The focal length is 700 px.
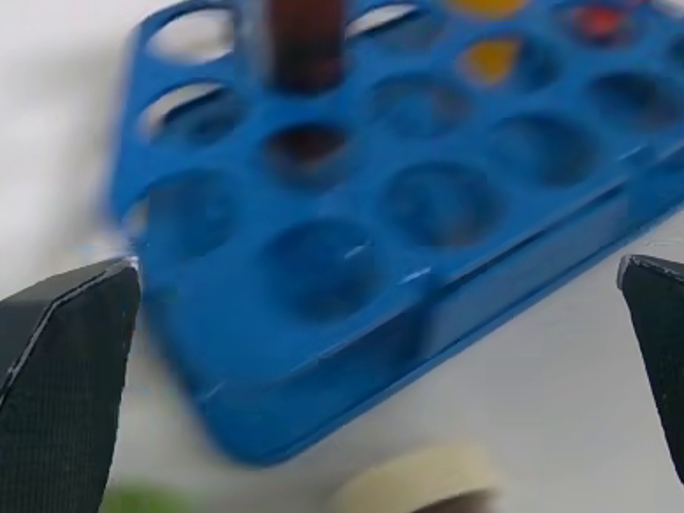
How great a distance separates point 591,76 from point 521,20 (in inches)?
1.27

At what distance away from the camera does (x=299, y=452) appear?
0.177 meters

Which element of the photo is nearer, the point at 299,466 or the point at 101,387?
the point at 101,387

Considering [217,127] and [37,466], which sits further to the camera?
[217,127]

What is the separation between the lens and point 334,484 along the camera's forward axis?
0.172 metres

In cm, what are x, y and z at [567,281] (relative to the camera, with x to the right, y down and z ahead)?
(6.6, 0.7, 20.9)

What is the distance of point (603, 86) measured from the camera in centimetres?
20.8

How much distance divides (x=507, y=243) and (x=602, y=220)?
0.141ft

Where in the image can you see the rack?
(336, 273)

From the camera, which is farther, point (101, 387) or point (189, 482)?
point (189, 482)

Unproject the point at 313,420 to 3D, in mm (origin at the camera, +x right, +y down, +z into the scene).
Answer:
(-7, 42, 180)

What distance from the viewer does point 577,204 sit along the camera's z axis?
17.7cm

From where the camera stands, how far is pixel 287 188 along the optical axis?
0.585 ft

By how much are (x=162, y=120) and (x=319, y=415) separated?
0.322ft

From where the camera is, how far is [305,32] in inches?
7.20

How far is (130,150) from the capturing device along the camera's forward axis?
0.189 m

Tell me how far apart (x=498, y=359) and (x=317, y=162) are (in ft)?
0.240

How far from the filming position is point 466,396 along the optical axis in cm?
18.7
